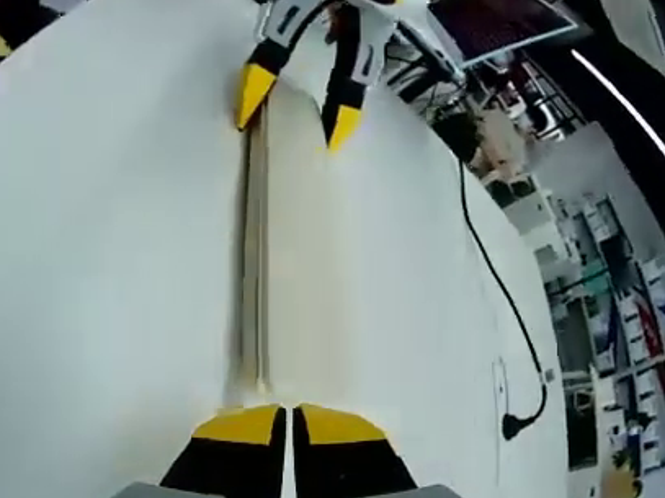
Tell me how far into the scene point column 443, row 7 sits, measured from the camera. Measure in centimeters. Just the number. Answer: 60.4
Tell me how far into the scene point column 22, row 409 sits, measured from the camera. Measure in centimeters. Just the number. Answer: 8.3
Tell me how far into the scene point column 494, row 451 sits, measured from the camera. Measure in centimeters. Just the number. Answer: 33.5
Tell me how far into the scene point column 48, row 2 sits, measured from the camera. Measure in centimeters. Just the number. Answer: 21.4
